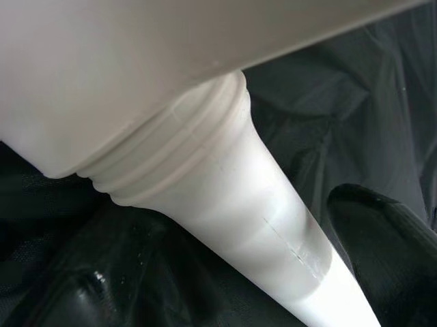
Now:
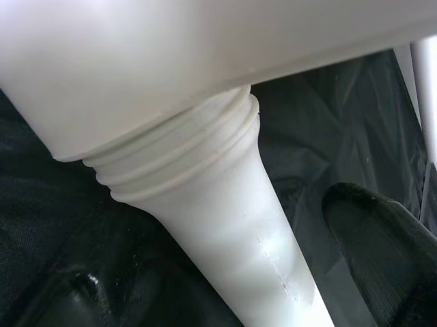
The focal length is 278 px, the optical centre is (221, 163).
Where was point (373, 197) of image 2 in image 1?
on the gripper
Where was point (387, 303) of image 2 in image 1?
on the gripper
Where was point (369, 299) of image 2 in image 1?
on the gripper
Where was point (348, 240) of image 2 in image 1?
on the gripper
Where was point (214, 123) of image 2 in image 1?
moved
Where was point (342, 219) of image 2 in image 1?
on the gripper
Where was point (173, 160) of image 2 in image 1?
moved
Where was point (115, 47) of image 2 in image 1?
out of view
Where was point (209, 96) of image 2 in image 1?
moved
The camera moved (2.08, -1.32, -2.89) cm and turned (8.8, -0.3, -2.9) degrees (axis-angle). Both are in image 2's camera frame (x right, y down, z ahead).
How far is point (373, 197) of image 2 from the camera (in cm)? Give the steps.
Same point in image 1: it moves with the camera, so can't triangulate
Depth ≈ 7.4 cm
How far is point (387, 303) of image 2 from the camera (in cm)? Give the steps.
Same point in image 1: it moves with the camera, so can't triangulate
Depth ≈ 6.5 cm
